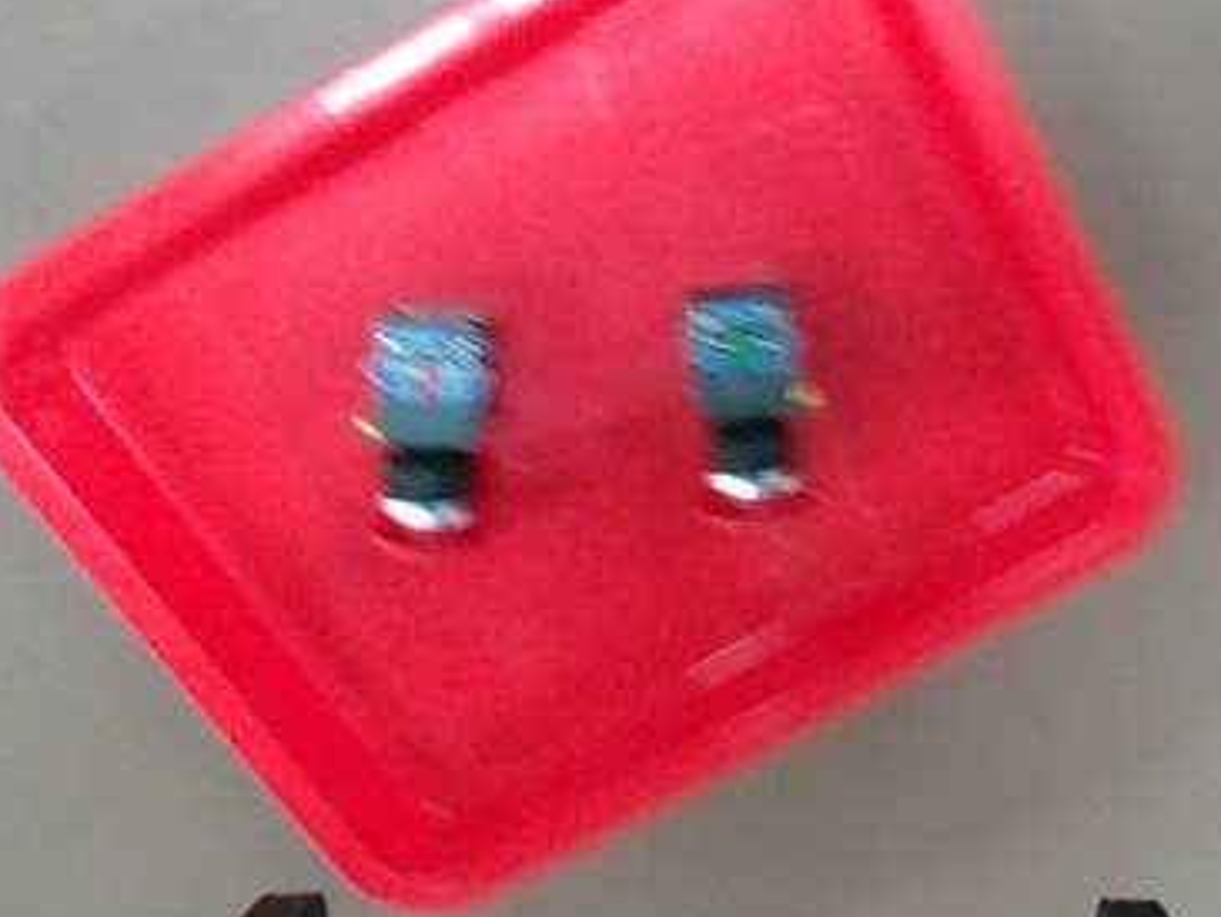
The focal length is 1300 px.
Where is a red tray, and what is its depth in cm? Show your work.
Pixel: (740, 85)
Opposite edges: (146, 635), (1034, 141)
Span in the image = sqrt((1034 - 146)^2 + (635 - 141)^2) = 1016 px
Actual span ≈ 32.8 cm
Distance from the camera = focal length * actual span / span in the image = 1300 * 32.8 / 1016 = 42.0 cm
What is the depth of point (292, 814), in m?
0.448
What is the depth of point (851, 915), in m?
0.527
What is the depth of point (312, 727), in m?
0.457
